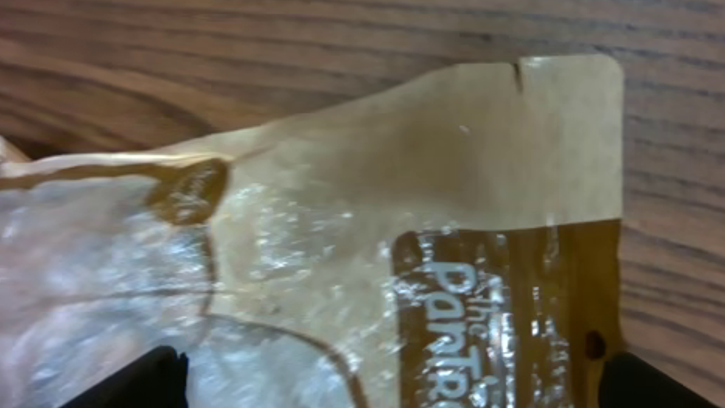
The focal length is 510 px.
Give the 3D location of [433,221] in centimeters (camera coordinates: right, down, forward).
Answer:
(1.9, 0.4, 13.3)

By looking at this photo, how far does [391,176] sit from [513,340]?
5.4cm

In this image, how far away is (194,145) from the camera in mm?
145

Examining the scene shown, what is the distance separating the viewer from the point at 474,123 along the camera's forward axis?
0.441 feet

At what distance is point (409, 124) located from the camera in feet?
0.450

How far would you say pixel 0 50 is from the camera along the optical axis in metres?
0.170

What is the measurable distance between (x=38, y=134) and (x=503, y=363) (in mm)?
162

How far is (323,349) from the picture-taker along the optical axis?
142mm

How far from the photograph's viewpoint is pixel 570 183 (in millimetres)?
132

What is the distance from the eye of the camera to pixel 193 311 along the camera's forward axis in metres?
0.139

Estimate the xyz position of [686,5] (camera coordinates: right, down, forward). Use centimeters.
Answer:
(8.3, -5.1, 12.0)

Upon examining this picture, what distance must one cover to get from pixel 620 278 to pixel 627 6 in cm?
7.3

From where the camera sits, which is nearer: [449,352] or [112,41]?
[449,352]

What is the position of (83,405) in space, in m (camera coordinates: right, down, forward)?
(-0.038, 0.028, 0.073)

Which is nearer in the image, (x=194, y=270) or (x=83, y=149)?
(x=194, y=270)

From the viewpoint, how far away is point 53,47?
0.543 feet

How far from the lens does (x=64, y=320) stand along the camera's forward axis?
5.62 inches

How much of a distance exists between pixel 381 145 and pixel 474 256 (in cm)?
3.9

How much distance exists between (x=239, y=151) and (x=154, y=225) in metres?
0.029

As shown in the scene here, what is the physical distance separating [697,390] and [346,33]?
14.1 centimetres
